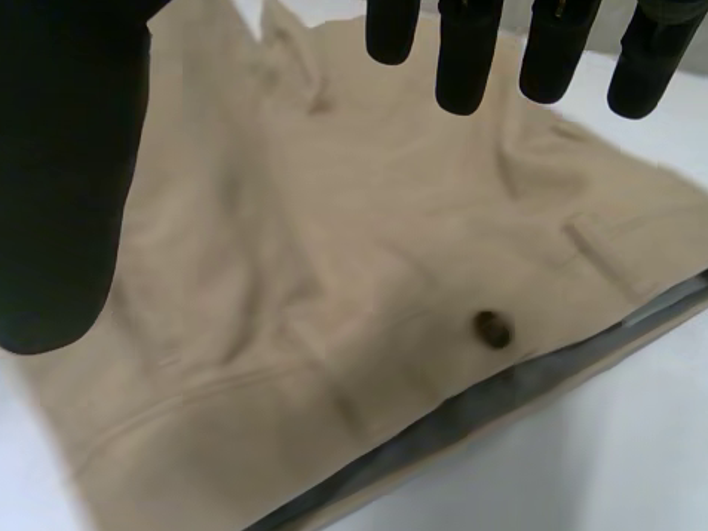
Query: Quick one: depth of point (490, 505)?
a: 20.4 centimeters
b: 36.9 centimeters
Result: a
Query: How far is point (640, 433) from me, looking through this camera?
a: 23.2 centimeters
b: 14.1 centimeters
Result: a
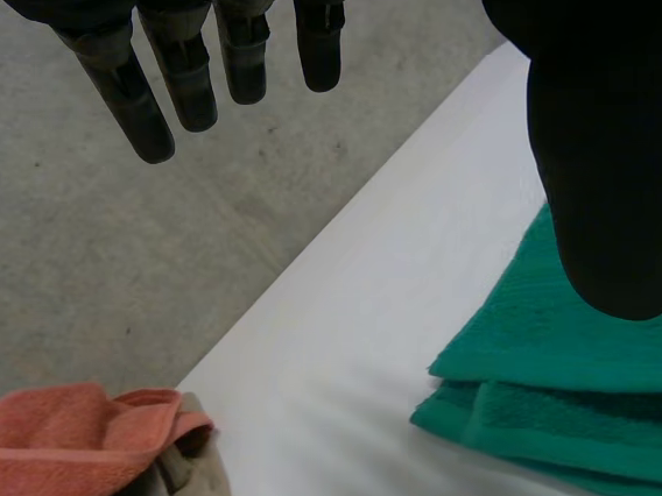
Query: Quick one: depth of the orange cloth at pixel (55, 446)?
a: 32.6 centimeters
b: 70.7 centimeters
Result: a
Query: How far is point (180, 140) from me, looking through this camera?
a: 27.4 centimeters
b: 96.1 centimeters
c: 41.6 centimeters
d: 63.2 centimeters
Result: d
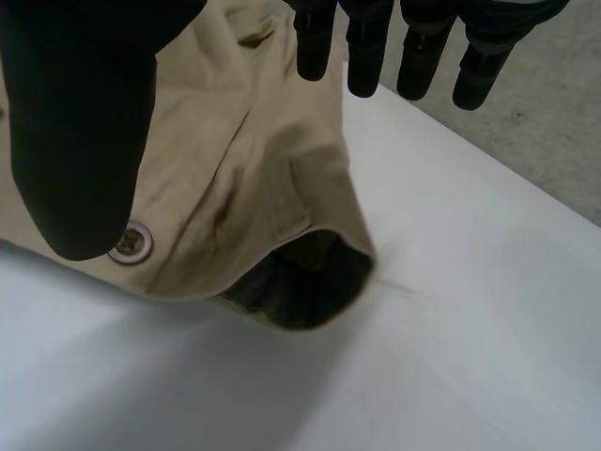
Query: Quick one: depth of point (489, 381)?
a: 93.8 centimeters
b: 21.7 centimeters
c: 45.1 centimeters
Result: b
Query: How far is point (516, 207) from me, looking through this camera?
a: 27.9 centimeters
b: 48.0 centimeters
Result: b
